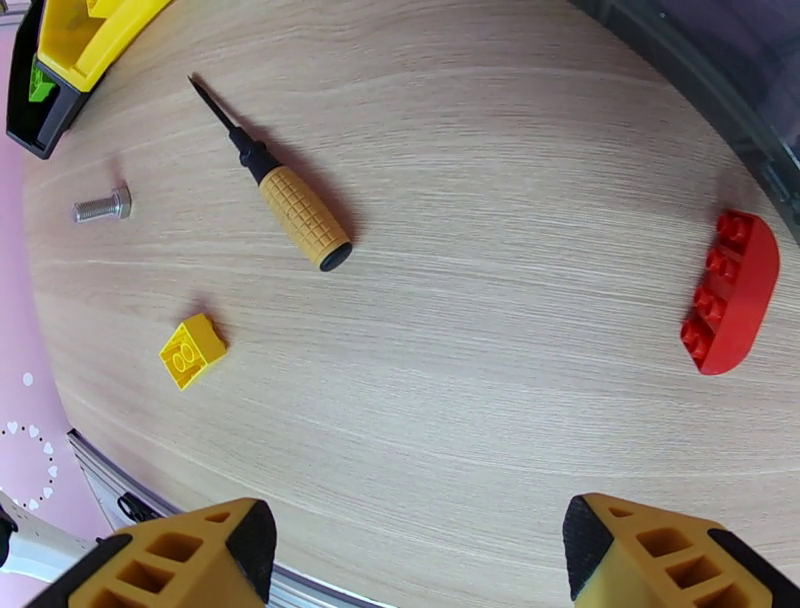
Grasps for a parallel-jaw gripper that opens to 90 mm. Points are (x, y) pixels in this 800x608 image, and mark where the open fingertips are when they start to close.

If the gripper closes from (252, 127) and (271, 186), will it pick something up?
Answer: No

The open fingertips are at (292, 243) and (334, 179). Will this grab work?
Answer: Yes

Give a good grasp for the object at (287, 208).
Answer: [[241, 178], [278, 126]]

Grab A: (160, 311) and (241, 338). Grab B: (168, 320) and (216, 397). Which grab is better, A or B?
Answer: B

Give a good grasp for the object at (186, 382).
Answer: [[180, 316], [221, 383]]

